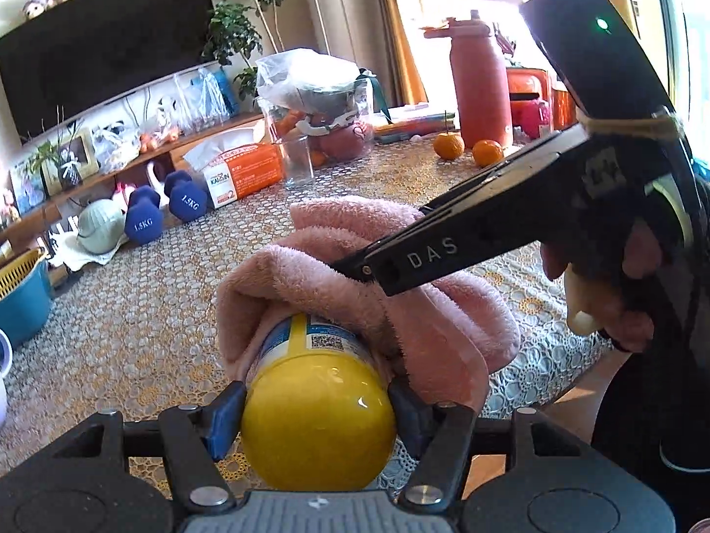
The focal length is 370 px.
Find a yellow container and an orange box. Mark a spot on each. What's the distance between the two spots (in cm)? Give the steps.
Yellow container: pixel (319, 417), depth ≈ 11.1 cm
Orange box: pixel (241, 171), depth ≈ 55.3 cm
Gap in the image plane ≈ 27.1 cm
Depth gap = 55.3 - 11.1 = 44.2 cm
Straight-line distance = sqrt(gap in the image plane^2 + depth gap^2) = sqrt(27.1^2 + 44.2^2) = 51.8 cm
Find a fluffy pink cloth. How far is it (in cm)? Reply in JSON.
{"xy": [447, 332], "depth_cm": 15.4}
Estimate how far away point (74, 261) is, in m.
0.469
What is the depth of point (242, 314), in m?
0.194
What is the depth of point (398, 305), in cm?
16.0
